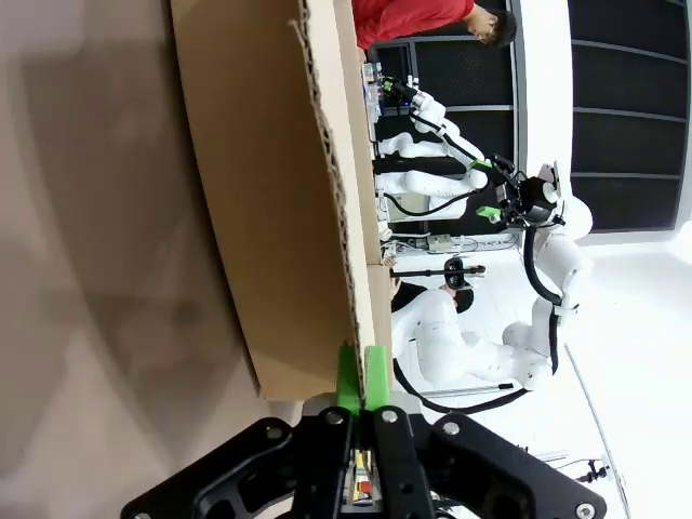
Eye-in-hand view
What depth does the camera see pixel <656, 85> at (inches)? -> About 132.1 inches from the camera.
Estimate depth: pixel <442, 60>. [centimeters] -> Roughly 399.2 centimeters.
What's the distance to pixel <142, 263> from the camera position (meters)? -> Roughly 0.173 meters from the viewpoint.
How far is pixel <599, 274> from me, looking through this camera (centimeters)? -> Somewhere near 410.6 centimeters.
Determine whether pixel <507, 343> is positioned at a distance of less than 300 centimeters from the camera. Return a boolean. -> true
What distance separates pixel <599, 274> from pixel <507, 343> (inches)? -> Around 158.6 inches, point to point.
